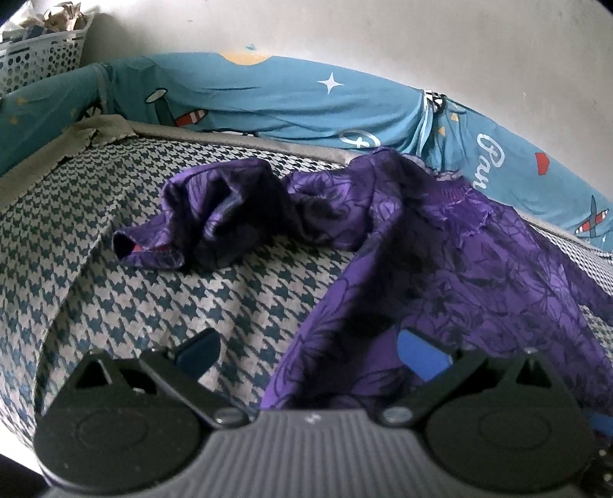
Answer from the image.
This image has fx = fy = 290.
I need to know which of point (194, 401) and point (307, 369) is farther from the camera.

point (307, 369)

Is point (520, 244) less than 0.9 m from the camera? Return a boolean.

true

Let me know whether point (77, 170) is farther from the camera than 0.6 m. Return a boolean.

false

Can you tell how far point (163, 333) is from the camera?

0.19 m

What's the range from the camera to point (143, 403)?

0.05 m

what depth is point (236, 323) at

0.21 m

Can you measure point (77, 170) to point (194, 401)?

0.45 m

